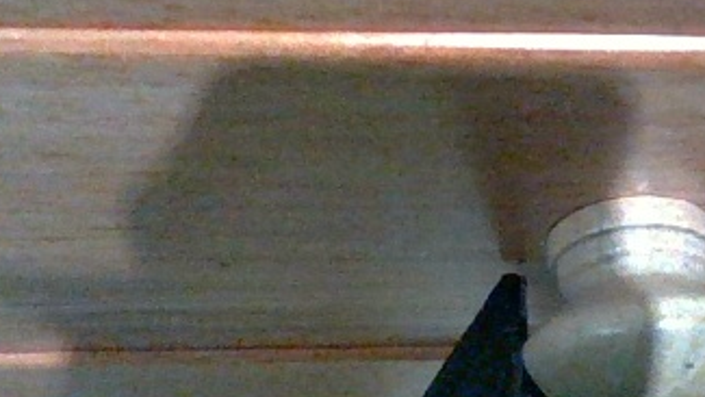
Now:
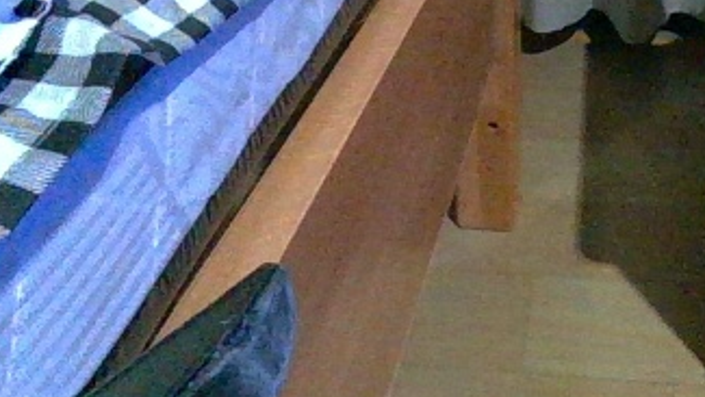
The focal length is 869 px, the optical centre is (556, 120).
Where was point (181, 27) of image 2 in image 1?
out of view
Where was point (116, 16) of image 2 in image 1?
out of view
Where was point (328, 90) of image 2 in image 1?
out of view
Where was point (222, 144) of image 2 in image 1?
out of view
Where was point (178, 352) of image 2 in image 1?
on the gripper
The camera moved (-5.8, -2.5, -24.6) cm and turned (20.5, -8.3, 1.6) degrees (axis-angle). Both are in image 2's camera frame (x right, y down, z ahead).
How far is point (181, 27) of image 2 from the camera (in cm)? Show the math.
Same point in image 1: out of view, so can't triangulate
Depth ≈ 25.2 cm
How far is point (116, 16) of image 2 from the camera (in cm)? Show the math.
Same point in image 1: out of view, so can't triangulate
Depth ≈ 23.1 cm
